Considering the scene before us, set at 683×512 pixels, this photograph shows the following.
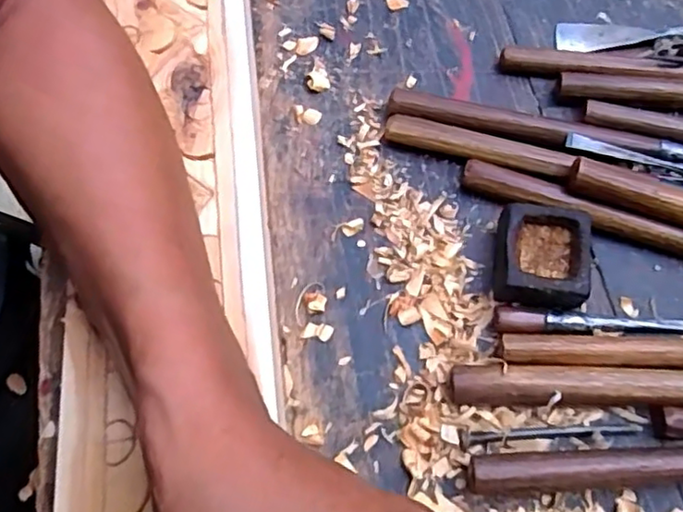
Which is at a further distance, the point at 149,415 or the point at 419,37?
the point at 419,37

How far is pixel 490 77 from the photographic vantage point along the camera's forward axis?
0.38 m

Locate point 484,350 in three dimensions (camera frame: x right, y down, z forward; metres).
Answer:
(0.075, 0.048, 0.330)

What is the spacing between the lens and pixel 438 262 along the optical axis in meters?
0.34

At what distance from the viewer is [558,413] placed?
310 millimetres

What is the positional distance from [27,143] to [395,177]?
18.3 cm

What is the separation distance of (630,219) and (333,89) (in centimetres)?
19.1

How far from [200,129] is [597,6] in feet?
0.87

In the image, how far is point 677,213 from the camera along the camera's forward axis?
0.31 meters

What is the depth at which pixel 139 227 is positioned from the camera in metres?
0.27

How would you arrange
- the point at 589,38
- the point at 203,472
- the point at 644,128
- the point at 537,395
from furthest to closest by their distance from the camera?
the point at 589,38 → the point at 644,128 → the point at 537,395 → the point at 203,472

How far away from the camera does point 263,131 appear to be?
37.6 centimetres

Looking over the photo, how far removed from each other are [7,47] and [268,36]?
0.521 feet

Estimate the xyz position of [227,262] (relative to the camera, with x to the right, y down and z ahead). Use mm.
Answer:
(-55, 2, 325)

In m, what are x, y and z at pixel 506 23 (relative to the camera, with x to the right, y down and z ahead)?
(0.107, -0.151, 0.384)

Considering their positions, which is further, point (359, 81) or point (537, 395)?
point (359, 81)

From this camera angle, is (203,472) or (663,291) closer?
(203,472)

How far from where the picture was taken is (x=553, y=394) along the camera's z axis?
302 mm

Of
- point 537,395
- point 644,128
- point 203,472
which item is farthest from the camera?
point 644,128

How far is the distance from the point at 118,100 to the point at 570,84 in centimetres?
24.6

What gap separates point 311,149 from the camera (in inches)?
14.68

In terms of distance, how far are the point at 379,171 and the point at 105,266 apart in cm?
16.0

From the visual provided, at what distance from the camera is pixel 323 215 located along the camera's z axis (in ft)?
1.18
